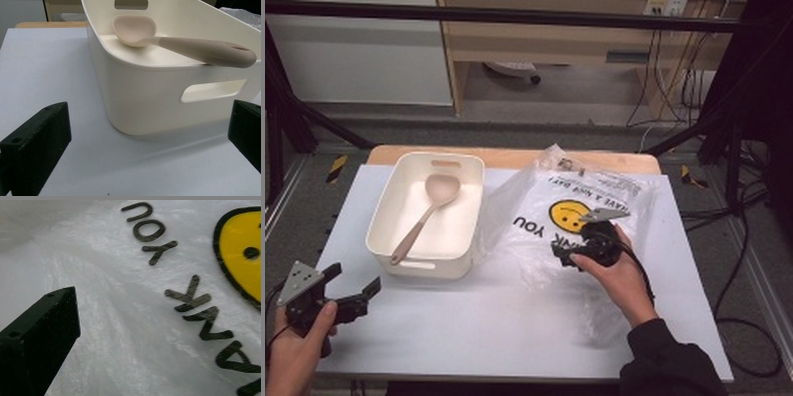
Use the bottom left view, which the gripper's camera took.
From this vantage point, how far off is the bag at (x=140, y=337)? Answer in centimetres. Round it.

15

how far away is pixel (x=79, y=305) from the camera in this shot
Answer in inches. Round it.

7

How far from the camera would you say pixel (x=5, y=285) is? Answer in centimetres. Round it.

20

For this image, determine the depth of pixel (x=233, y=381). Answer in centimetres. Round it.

13

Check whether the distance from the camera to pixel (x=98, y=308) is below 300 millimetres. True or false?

True

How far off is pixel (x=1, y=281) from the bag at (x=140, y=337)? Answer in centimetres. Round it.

13

